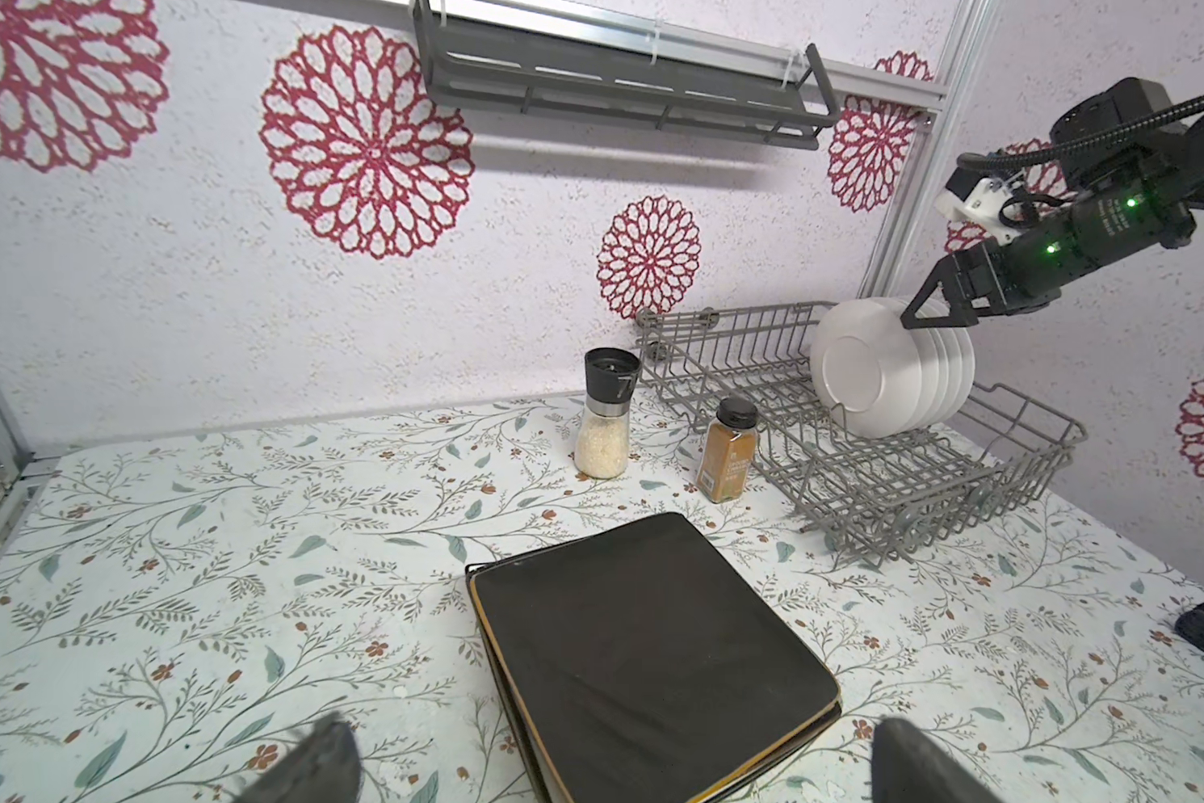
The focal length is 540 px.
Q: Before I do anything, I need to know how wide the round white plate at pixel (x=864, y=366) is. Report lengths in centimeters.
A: ~15.0 centimeters.
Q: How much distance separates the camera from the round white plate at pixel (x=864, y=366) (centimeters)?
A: ~72.8 centimeters.
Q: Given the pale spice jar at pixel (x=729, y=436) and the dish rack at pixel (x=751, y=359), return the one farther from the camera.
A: The dish rack.
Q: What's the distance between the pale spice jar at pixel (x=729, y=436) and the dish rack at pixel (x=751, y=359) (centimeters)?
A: ~40.8 centimeters.
